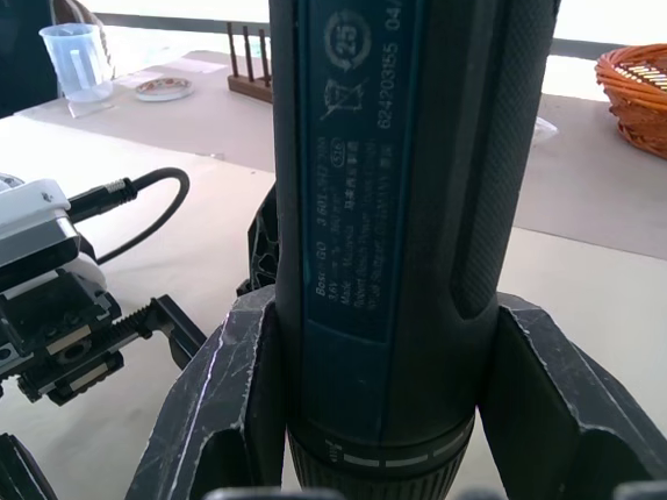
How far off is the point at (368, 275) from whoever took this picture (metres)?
0.063 m

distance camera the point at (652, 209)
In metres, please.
0.391 m

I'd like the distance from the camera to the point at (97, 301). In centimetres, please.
20.5 cm

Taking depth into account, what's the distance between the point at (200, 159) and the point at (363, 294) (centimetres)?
46.7 cm

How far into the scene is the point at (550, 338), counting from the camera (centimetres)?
6.9 cm

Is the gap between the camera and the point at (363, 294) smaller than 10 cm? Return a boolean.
true

